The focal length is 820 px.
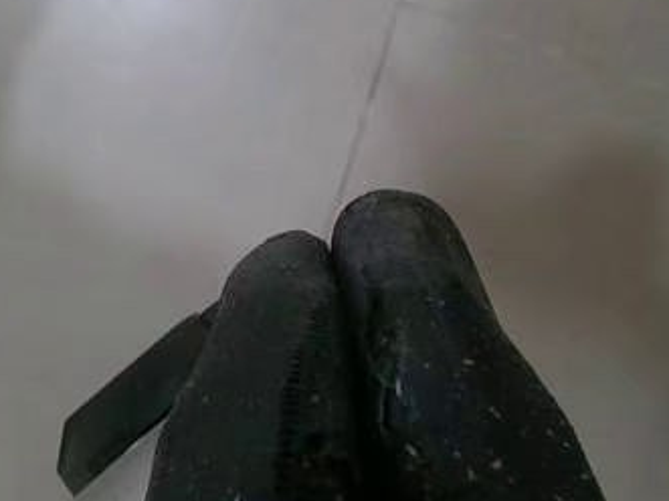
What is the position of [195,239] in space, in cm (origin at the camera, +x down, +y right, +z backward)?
(-0.7, -9.0, -52.7)

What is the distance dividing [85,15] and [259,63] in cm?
12.0

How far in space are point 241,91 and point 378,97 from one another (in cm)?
9.0

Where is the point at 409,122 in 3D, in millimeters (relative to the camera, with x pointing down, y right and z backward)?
(-84, 48, -537)

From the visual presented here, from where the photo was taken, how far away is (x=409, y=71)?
1.762 feet

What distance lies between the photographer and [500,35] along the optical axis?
1.776ft

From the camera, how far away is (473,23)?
540 mm

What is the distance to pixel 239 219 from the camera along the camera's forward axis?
0.53 m

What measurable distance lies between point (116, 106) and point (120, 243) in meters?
0.09

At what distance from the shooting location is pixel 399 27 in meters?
0.54

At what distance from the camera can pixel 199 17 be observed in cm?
52.7

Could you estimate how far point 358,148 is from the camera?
0.54 m

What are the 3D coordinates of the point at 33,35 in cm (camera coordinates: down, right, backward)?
(-14.2, -19.9, -52.0)

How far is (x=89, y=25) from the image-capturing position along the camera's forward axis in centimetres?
52.2

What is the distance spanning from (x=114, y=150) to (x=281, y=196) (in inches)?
4.47

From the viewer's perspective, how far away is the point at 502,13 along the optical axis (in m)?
0.54
